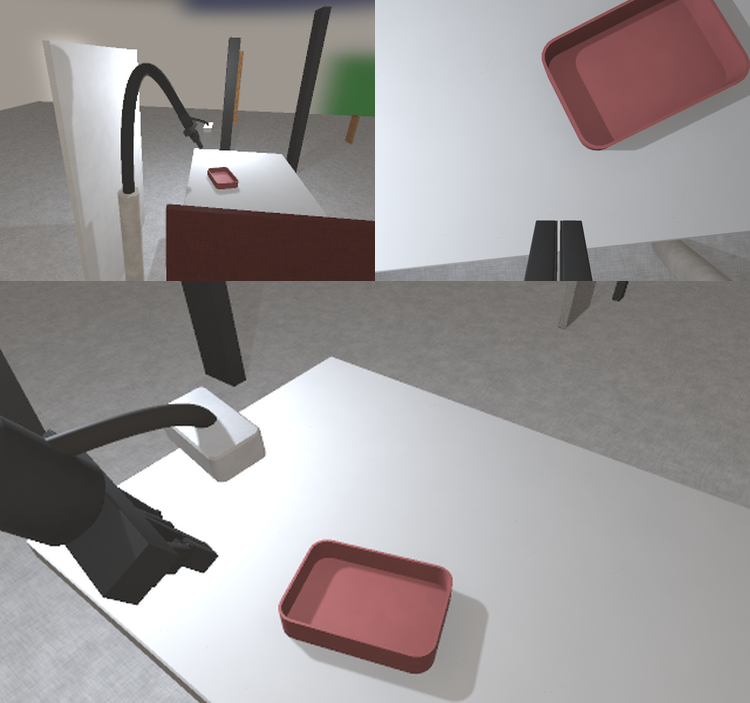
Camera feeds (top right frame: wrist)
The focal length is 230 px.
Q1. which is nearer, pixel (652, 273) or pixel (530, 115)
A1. Pixel (530, 115)

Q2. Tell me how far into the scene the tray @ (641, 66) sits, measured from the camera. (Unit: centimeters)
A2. 22.4 cm

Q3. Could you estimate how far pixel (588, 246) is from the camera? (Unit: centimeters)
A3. 21.6 cm

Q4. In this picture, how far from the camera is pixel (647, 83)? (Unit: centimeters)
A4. 22.2 cm

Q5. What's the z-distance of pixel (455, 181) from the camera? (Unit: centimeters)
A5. 23.0 cm

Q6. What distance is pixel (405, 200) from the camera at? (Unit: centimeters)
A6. 23.2 cm

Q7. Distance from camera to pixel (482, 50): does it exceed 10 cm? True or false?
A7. True

